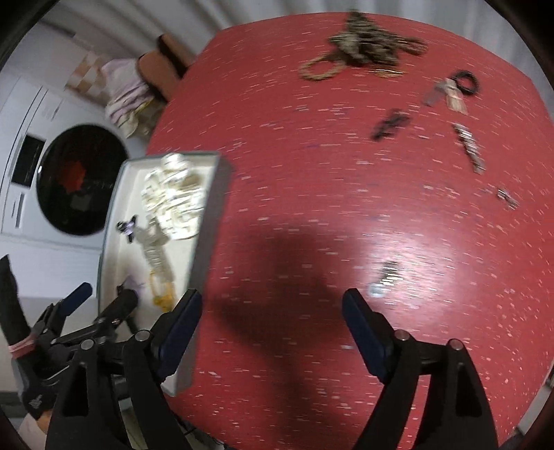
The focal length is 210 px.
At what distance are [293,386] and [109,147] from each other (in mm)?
1071

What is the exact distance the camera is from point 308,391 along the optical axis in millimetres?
173

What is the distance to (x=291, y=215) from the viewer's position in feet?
0.67

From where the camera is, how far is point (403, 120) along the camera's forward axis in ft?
0.56

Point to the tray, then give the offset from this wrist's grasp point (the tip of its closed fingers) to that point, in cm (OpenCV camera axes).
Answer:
(207, 221), offset (-6.6, -5.2, 8.0)

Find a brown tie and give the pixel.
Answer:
(364, 45)

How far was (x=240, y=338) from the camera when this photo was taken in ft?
0.68

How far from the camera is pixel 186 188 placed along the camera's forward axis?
0.684 feet

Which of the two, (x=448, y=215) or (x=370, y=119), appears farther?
(x=370, y=119)

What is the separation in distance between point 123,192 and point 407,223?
39.8 centimetres

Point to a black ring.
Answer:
(465, 81)

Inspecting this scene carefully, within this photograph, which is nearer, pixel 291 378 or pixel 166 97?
pixel 291 378

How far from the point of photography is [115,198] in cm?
27.9

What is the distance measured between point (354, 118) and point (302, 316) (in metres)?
0.21

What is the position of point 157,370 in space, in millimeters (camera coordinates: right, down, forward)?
(-43, 50, 60)

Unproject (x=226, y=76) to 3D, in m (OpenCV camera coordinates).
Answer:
(-0.074, -0.267, 0.275)

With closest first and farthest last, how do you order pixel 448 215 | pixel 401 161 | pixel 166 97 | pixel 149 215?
pixel 448 215, pixel 401 161, pixel 149 215, pixel 166 97

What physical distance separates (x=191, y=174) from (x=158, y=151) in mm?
161

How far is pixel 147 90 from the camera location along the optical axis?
1.744ft

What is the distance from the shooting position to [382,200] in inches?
6.89

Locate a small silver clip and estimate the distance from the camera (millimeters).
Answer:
[384, 277], 166 millimeters
